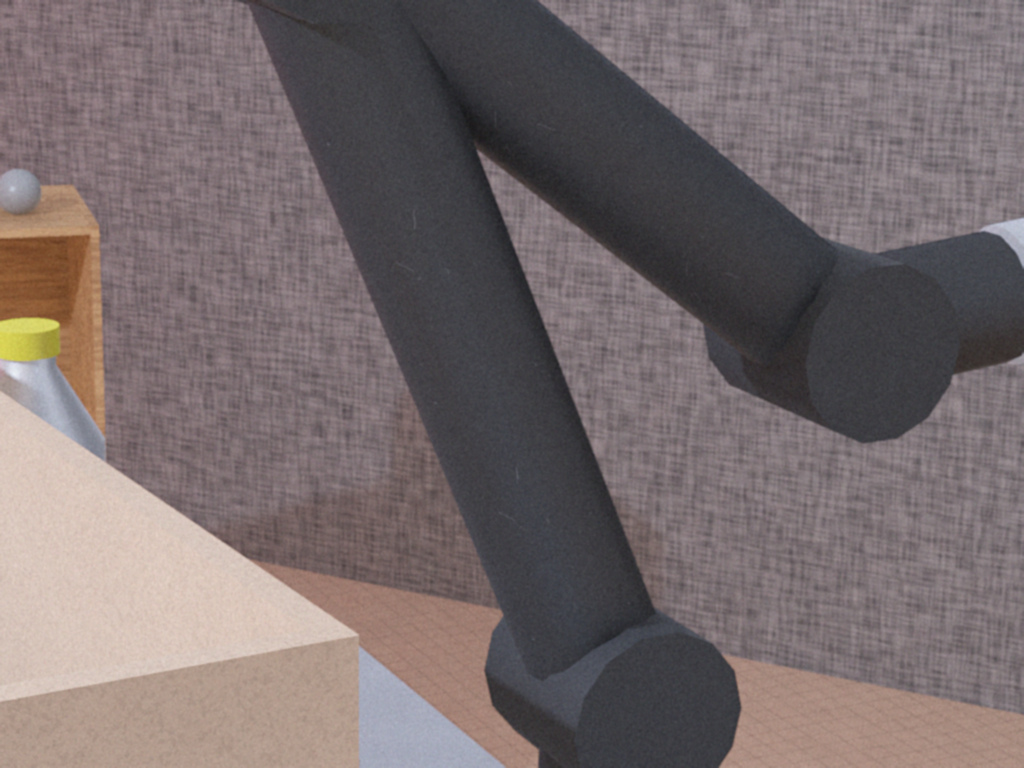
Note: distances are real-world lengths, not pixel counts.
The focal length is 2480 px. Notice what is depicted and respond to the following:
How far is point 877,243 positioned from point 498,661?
2.774 m

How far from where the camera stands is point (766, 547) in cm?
376.7

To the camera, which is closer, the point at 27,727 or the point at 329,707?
the point at 27,727

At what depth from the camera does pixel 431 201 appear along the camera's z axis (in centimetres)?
75.9

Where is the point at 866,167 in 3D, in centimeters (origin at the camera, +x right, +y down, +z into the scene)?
(50.9, -31.1, 355.6)

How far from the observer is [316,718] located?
25.51 inches

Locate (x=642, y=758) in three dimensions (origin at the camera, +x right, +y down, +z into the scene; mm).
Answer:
(44, 125, 830)

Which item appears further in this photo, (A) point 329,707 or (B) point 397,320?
(B) point 397,320

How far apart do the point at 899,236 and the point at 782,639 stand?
0.661 m

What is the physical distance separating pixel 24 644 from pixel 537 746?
18.2 cm

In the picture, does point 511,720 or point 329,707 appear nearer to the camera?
point 329,707

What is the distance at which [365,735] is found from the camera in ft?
3.770

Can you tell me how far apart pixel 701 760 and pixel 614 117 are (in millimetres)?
221

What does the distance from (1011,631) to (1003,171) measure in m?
0.672

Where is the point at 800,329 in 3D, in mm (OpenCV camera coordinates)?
(99, -19, 848)

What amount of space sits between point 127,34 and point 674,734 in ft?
11.347

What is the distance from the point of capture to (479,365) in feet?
2.562

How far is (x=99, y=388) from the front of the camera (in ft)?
7.577

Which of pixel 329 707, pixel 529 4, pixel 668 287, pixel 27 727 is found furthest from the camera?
pixel 668 287

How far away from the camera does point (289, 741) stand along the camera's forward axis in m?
0.645

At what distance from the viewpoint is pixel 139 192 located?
4206 millimetres

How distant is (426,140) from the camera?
75.3cm

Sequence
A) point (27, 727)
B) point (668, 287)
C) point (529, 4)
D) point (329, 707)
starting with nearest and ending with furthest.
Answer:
point (27, 727) < point (329, 707) < point (529, 4) < point (668, 287)
